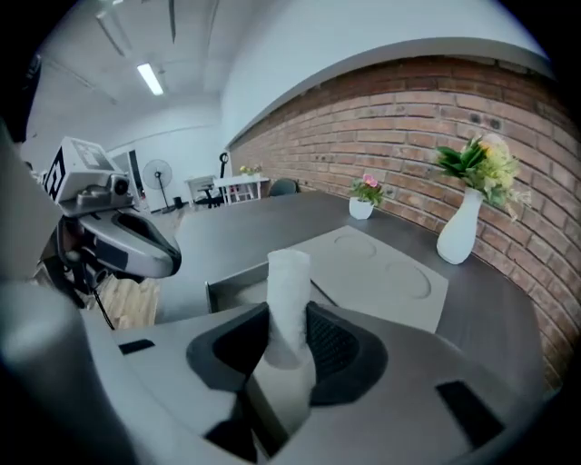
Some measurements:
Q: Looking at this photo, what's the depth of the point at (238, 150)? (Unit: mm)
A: ~2424 mm
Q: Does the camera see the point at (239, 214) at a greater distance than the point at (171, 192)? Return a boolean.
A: false
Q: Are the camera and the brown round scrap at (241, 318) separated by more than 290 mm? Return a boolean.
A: I can't find the brown round scrap in this picture.
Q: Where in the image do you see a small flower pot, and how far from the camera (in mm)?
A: (364, 202), 445 mm
